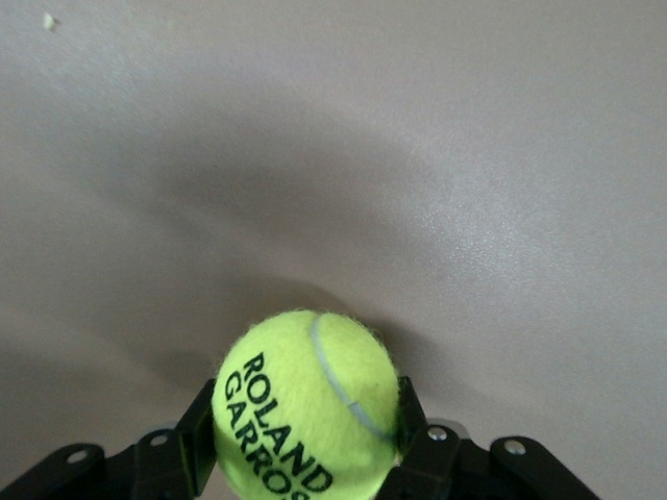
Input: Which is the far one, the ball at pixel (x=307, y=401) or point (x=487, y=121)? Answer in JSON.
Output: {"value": "point (x=487, y=121)"}
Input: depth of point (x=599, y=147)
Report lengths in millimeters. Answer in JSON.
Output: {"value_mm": 155}
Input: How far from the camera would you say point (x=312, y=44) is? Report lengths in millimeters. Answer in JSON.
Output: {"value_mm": 156}
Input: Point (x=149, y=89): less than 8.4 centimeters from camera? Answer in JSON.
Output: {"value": false}
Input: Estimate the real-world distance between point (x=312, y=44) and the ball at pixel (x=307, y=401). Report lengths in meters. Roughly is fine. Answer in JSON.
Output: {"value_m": 0.13}
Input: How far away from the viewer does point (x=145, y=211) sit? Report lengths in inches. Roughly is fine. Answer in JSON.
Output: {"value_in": 7}
